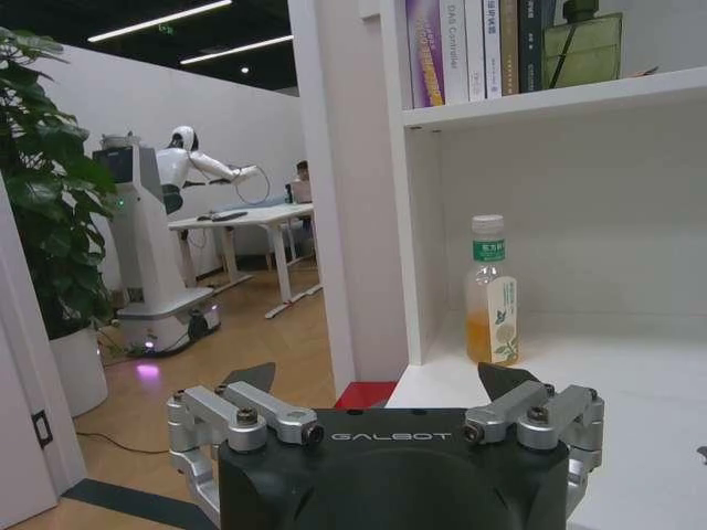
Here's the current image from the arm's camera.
The surface at (246, 256) appears at a camera distance of 492.6 centimetres.
Of the surface at (626, 341) and the surface at (324, 136), the one nearer the lens is the surface at (626, 341).
Between the surface at (112, 230) and the surface at (530, 169), the object deeper in the scene is the surface at (112, 230).
The depth at the surface at (544, 240) is 74.2 centimetres.
